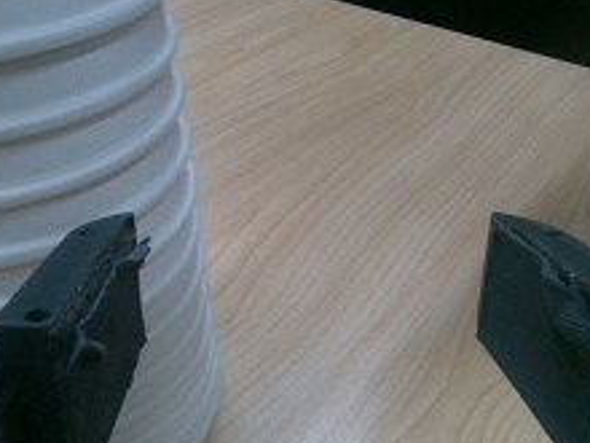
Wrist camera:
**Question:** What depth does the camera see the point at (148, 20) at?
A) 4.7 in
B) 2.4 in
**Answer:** A) 4.7 in

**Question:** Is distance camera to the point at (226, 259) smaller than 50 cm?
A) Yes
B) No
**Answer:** A) Yes

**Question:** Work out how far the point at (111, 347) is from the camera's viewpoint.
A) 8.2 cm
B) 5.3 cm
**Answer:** A) 8.2 cm

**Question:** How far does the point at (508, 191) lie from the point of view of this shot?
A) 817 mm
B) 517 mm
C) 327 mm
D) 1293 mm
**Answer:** C) 327 mm

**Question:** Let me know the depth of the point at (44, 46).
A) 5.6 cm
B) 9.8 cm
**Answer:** B) 9.8 cm

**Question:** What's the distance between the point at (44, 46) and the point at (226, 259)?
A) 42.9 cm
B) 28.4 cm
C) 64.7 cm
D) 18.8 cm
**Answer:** D) 18.8 cm

